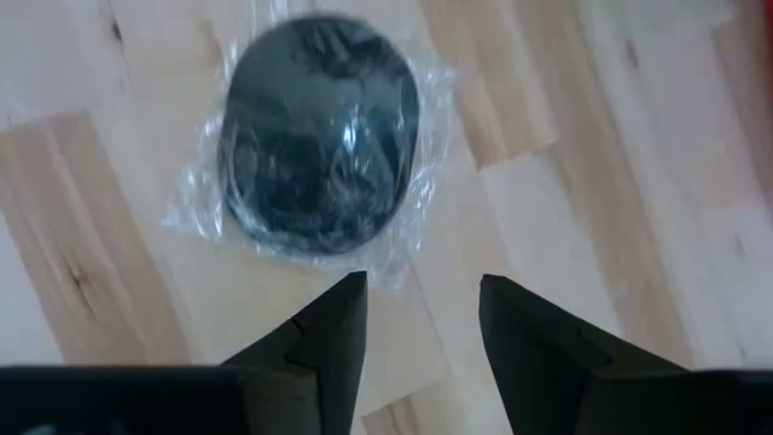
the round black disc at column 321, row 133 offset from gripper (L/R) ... left by 36 mm
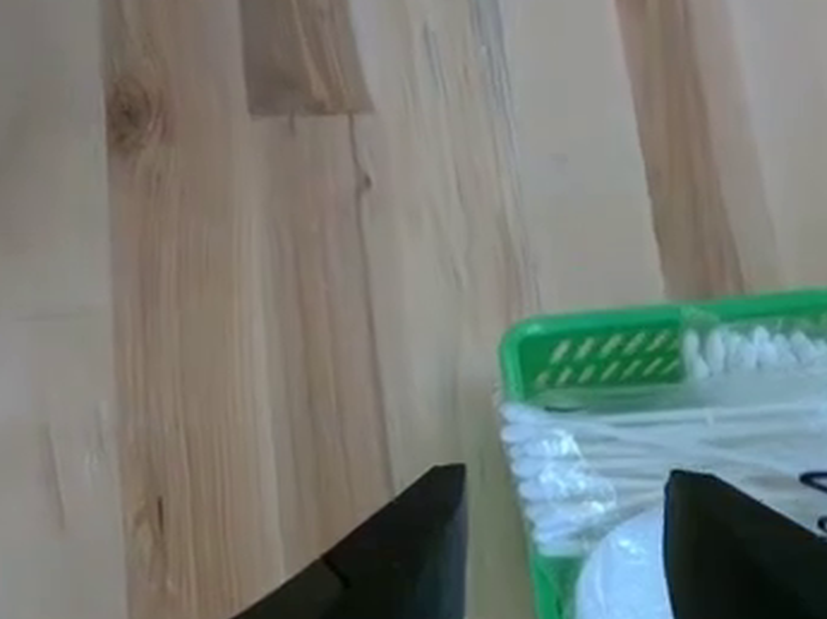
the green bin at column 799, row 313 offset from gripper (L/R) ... right by 69 mm
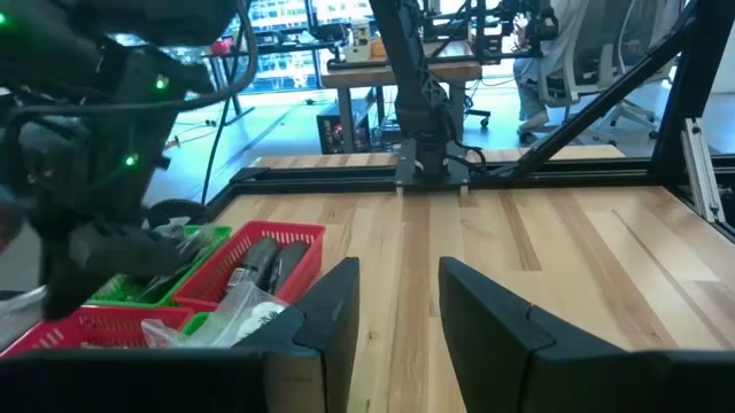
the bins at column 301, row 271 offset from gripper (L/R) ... left by 85 mm
